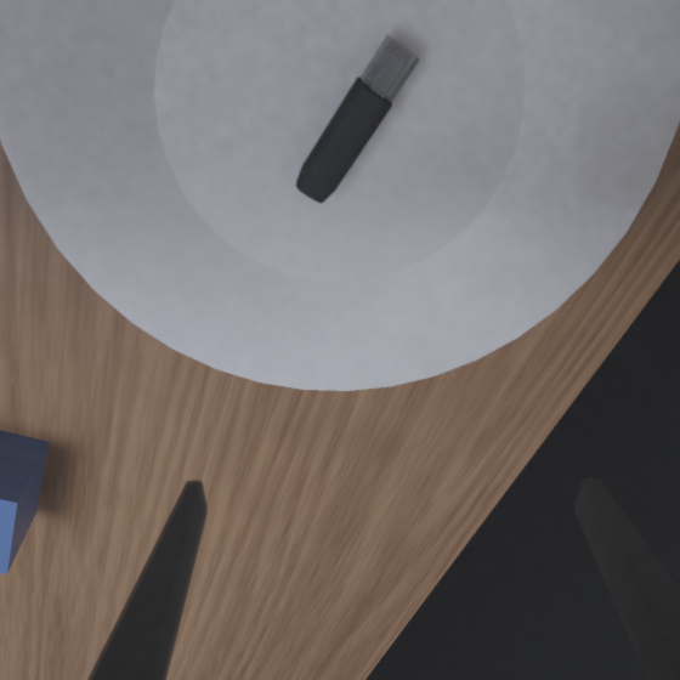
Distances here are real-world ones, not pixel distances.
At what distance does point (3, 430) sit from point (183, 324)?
0.126 meters

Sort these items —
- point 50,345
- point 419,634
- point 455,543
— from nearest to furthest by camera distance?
point 50,345
point 455,543
point 419,634

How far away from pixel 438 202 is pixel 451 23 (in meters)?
0.059

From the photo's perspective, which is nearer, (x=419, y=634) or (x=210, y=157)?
(x=210, y=157)

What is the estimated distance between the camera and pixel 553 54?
0.186 m

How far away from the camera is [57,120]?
187mm

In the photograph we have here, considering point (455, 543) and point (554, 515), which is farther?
point (554, 515)

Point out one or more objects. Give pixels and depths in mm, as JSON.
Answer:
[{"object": "plate", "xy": [417, 224], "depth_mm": 223}, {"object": "plug", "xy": [356, 120], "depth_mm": 186}]

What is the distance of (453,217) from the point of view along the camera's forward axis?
0.222 metres

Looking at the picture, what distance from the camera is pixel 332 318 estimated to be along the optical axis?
24.1cm

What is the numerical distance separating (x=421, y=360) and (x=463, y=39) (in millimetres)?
121

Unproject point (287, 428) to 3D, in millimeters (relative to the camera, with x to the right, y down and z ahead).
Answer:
(-26, 44, 290)

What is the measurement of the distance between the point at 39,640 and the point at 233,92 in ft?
1.312

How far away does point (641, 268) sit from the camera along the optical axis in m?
0.242

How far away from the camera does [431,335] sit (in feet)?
0.795

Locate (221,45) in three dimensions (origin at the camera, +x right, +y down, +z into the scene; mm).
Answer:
(-38, -94, 185)

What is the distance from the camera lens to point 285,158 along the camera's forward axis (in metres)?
0.206

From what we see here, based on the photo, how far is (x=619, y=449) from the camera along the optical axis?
55.4cm
